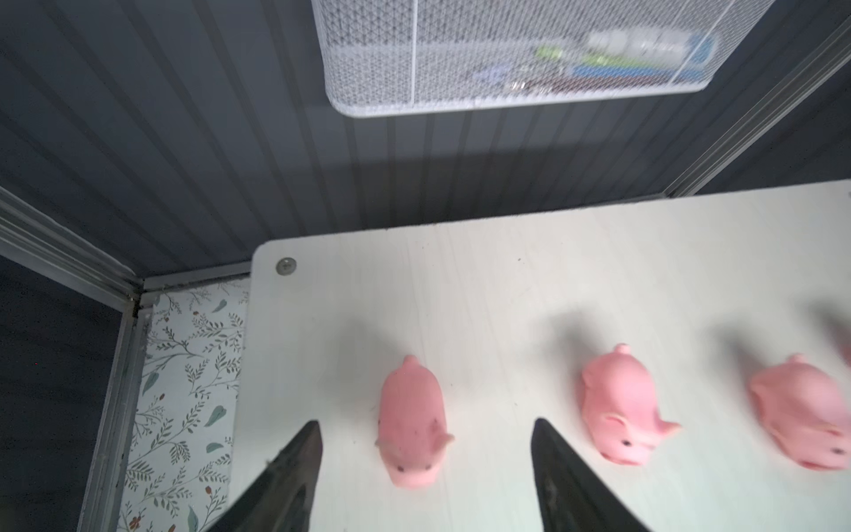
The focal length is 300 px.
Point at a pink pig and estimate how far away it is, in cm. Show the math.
Pixel: (627, 429)
Edges: (588, 429), (654, 390)
Size in pixels = sqrt((654 - 588)**2 + (429 - 390)**2) = 77 px
True size ~ 3.5 cm
Distance from the camera = focal length * true size / size in pixels = 300 * 3.5 / 77 = 13.6 cm
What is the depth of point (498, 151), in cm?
50.4
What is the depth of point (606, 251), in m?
0.21
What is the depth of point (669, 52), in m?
0.30
